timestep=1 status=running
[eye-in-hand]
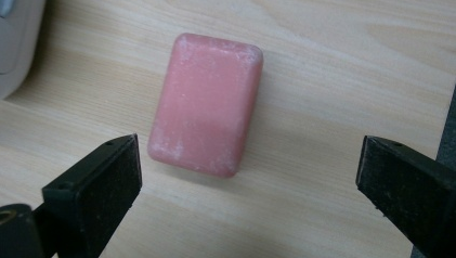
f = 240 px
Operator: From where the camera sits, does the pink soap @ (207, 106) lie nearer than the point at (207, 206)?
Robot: yes
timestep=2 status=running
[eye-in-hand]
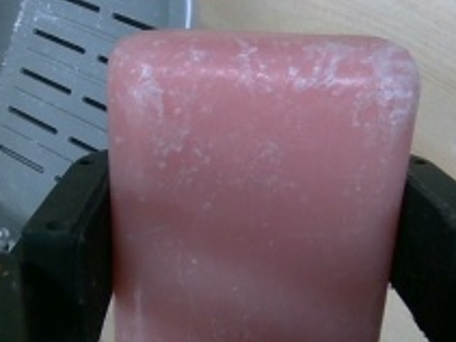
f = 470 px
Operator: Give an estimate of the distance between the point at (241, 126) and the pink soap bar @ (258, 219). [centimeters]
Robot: 1.4 cm
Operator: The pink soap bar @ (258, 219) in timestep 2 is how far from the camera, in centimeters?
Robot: 7.1 cm
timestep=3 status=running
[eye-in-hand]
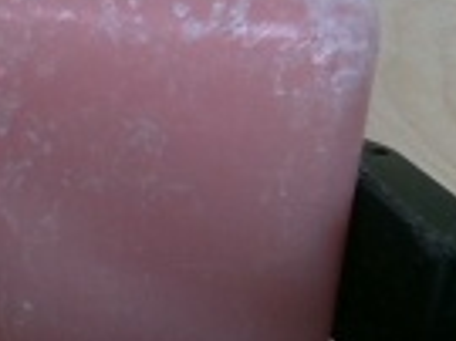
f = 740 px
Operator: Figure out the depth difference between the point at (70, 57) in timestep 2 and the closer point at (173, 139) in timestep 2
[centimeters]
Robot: 10.9 cm
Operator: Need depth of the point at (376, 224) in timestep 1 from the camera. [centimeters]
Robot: 14.4 cm
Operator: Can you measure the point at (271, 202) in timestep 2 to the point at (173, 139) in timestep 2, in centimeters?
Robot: 1.7 cm
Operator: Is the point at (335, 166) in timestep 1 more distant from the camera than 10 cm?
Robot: yes
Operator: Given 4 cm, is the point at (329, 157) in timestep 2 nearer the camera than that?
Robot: no
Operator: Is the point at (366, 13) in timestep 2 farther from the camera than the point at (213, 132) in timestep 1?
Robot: yes
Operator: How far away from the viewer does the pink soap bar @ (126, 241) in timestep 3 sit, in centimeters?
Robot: 6.8 cm
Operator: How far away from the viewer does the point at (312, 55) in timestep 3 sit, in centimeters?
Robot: 6.7 cm
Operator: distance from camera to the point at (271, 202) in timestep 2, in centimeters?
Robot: 7.0 cm
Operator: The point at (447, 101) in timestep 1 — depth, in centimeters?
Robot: 14.3 cm
